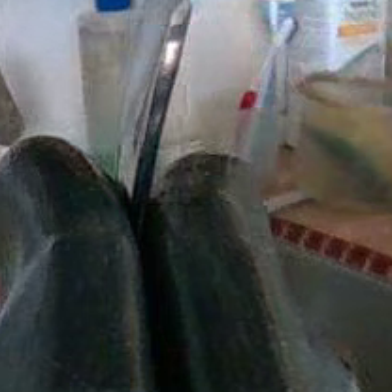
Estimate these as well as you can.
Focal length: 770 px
Relative to the camera, the spot at pixel column 217, row 338 sits at a depth of 6.6 centimetres.
From the viewpoint, the spot at pixel column 263, row 168 is farther than the spot at pixel column 219, row 289 by approximately 61.7 centimetres.
Between the spot at pixel column 263, row 168 and the spot at pixel column 236, row 208, the distance is 60.6 centimetres.
In camera coordinates, the spot at pixel column 161, row 263 has a depth of 7.8 centimetres.
The estimated distance from the spot at pixel column 217, row 338 to the spot at pixel column 206, row 230 is 1.5 centimetres.
